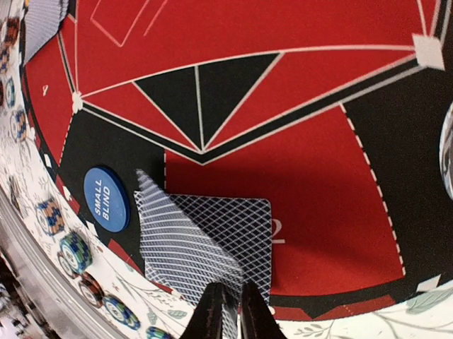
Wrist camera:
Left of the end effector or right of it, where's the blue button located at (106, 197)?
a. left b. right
a. left
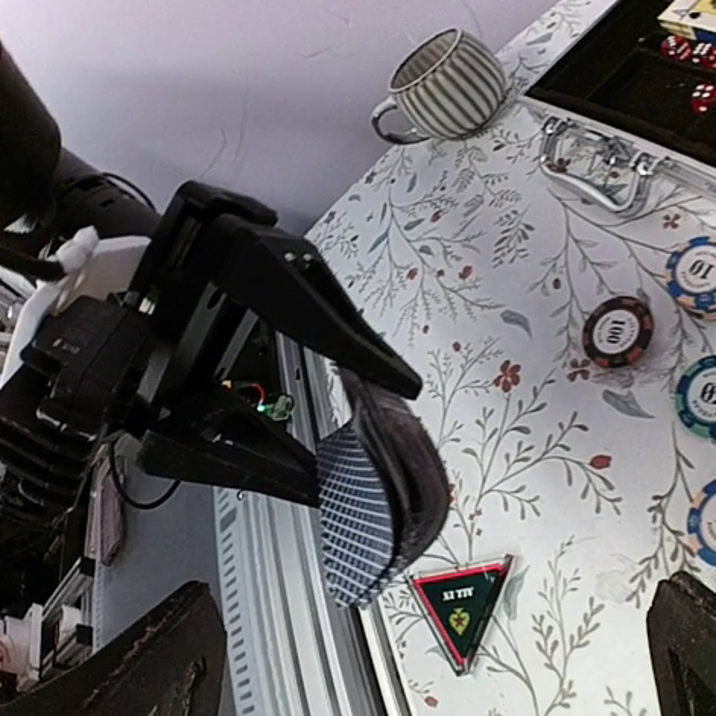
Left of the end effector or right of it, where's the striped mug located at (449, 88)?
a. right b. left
a. right
